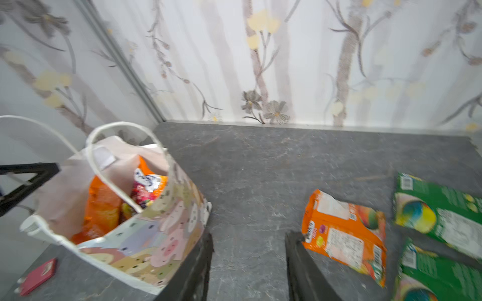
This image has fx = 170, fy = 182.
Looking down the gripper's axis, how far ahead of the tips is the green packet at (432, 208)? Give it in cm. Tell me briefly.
18.1 cm or so.
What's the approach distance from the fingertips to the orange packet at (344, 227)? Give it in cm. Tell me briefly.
Around 17.2 cm to go.
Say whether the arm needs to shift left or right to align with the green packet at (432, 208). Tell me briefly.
Right, no doubt.
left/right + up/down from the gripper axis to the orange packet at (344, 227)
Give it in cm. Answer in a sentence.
Move 19.6 cm right and 20.6 cm down.
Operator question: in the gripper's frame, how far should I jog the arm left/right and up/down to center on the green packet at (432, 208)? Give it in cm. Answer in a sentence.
Move 36.7 cm right and 17.0 cm down.
